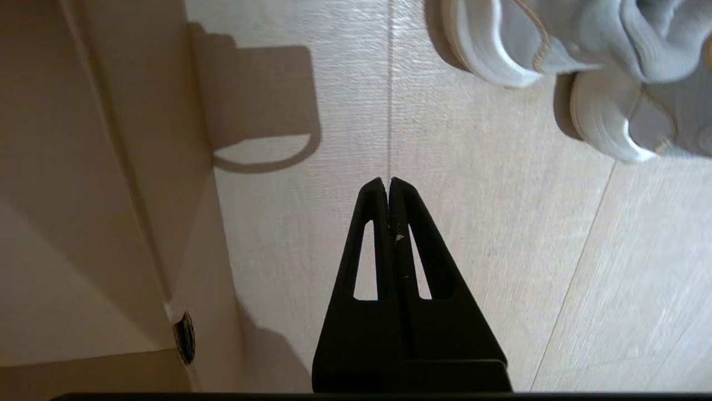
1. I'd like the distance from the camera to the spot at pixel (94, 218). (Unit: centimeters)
25.0 cm
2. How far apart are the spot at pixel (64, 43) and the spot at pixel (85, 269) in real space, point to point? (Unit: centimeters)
16.5 cm
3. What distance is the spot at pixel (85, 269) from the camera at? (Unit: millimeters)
271 mm
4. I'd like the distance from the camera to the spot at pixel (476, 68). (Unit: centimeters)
22.5 cm
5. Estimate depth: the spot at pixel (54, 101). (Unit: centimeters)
20.8 cm
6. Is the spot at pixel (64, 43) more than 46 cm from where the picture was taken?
no
